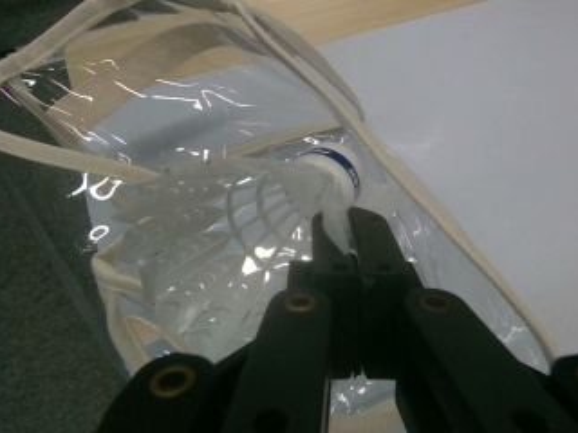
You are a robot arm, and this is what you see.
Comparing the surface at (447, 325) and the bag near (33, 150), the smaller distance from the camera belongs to the surface at (447, 325).
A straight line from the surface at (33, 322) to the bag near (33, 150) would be 100 cm long.
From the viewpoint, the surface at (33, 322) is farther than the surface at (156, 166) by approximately 66 cm.
